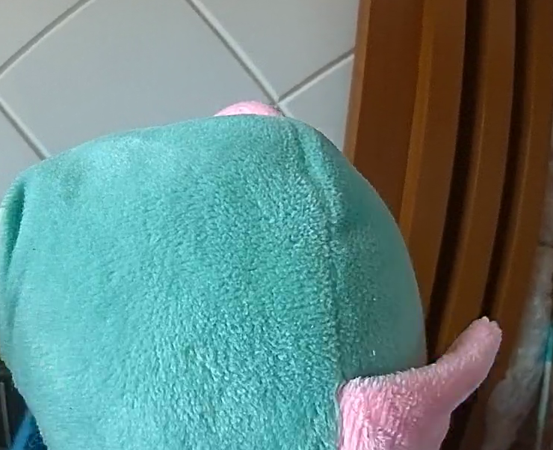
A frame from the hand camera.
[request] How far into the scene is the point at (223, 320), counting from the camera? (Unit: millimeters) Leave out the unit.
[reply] 67
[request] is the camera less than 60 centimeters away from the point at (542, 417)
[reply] No.
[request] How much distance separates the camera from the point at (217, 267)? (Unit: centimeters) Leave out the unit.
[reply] 7.0
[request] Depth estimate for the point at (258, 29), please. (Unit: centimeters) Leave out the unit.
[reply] 89.9
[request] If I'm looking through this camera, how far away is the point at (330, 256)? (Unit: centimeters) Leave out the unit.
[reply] 7.3
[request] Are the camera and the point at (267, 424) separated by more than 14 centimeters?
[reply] No.
